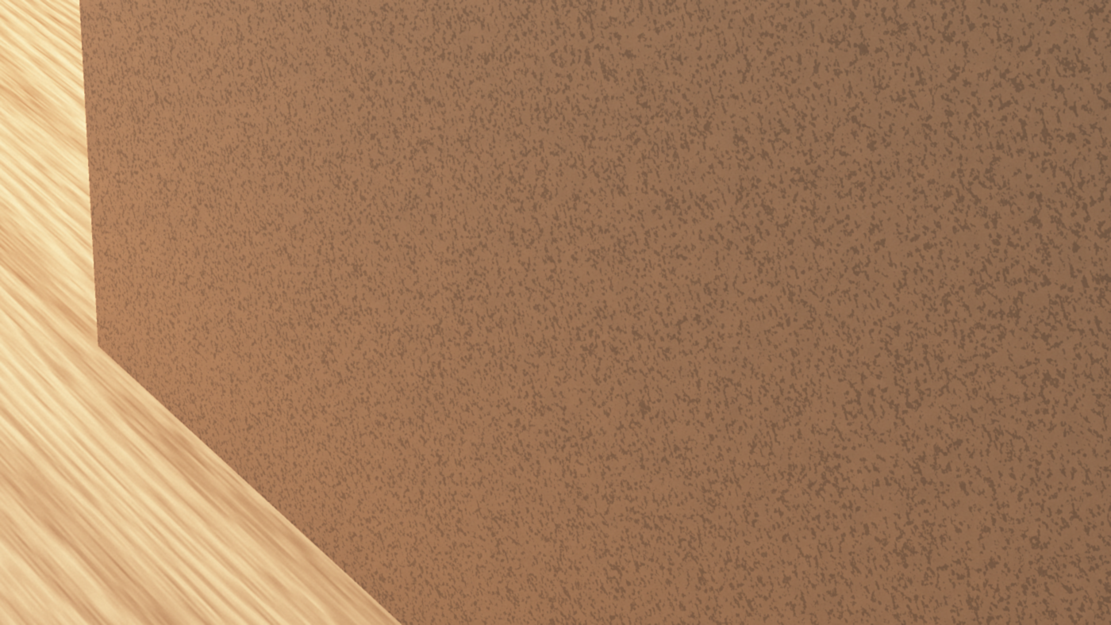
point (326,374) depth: 419 mm.
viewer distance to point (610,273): 338 mm.
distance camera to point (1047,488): 275 mm.
